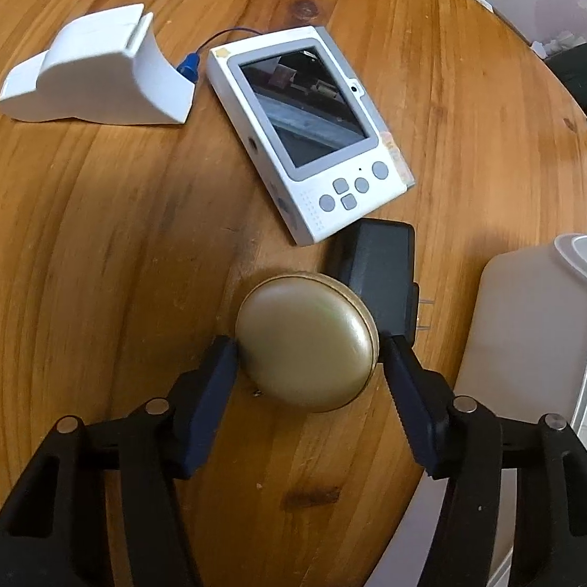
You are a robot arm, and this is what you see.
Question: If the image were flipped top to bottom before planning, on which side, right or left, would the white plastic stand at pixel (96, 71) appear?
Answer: left

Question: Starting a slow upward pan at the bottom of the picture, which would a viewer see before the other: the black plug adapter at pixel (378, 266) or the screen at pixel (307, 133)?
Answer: the black plug adapter

